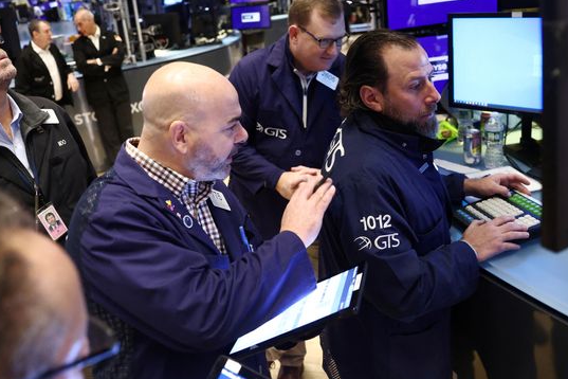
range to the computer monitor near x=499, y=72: 209 cm
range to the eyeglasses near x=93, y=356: 83 cm
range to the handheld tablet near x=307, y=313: 133 cm
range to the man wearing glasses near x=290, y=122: 236 cm
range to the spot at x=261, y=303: 129 cm
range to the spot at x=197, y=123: 138 cm
